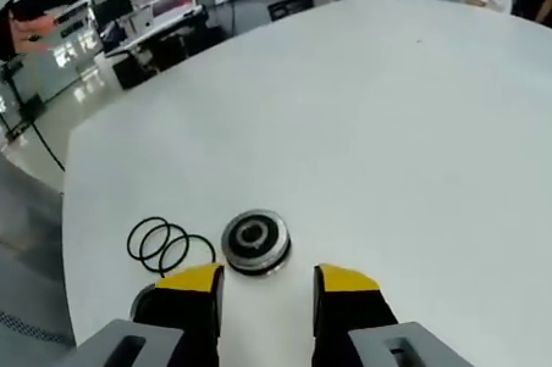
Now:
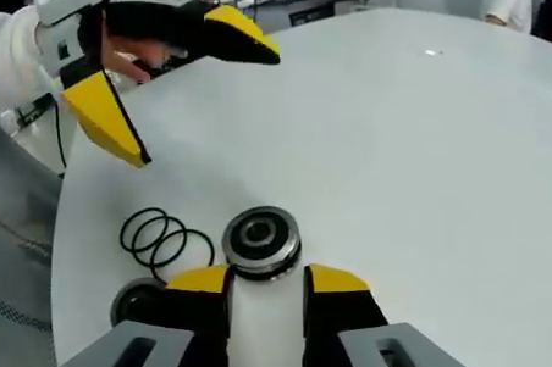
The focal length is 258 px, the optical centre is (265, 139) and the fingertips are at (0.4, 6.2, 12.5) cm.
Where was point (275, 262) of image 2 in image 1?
[269, 259]
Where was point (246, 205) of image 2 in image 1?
[239, 209]
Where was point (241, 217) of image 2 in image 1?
[236, 221]
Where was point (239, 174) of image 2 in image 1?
[231, 178]
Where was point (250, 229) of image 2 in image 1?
[245, 231]
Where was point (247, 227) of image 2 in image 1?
[242, 229]
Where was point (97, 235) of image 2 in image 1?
[104, 247]
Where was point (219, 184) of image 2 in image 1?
[211, 187]
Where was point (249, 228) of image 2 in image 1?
[244, 230]
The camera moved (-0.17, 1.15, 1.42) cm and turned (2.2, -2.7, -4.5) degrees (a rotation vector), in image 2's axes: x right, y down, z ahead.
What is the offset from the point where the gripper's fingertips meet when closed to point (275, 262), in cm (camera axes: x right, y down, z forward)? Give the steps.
In image 1: (269, 259)
Lens distortion: small
Without the rotation = (269, 259) rotated by (-2.2, 2.7, 4.5) degrees = (271, 272)
Disparity in y = 272 - 262 = 10 px
Pixels from centre = 272 - 139 = 133 px
Depth = (focal length · move down - pixels from centre · move ahead) / disparity = (258 · 1.15 - 133 · 1.42) / 10 = (296.7 - 188.86) / 10 = 107.84 / 10 = 10.8 cm
Right of the camera ≈ 0.4 cm
Down from the camera ≈ 5.6 cm
Offset = (right, down, depth) - fingertips = (0.4, 5.6, 10.8) - (0.4, 6.2, 12.5) = (0.0, -0.6, -1.7) cm
Between the fingers? yes
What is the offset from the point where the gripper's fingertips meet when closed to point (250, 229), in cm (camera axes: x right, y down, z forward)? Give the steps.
In image 1: (245, 231)
Lens distortion: small
Without the rotation = (245, 231) rotated by (-2.2, 2.7, 4.5) degrees = (249, 241)
Disparity in y = 241 - 229 = 12 px
Pixels from centre = 241 - 139 = 102 px
Depth = (focal length · move down - pixels from centre · move ahead) / disparity = (258 · 1.15 - 102 · 1.42) / 12 = (296.7 - 144.84) / 12 = 151.86 / 12 = 12.7 cm
Right of the camera ≈ -0.8 cm
Down from the camera ≈ 4.6 cm
Offset = (right, down, depth) - fingertips = (-0.8, 4.6, 12.7) - (0.4, 6.2, 12.5) = (-1.2, -1.6, 0.2) cm
Between the fingers? maybe
